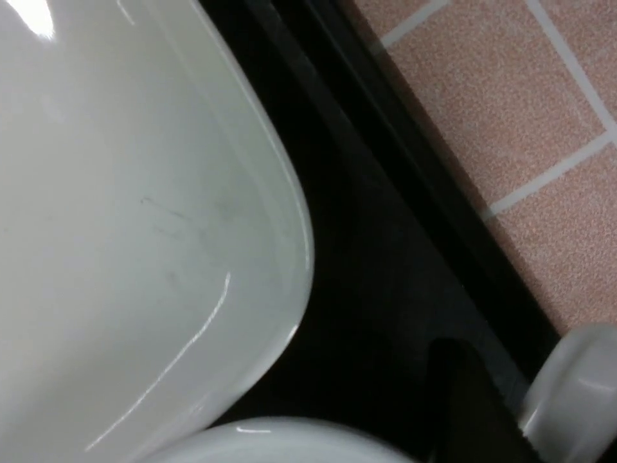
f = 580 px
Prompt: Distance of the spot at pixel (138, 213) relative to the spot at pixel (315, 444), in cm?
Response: Around 6.9cm.

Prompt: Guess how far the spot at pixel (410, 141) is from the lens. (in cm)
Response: Around 13.4cm.

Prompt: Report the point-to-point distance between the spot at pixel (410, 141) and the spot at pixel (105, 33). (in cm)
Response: Around 7.5cm.

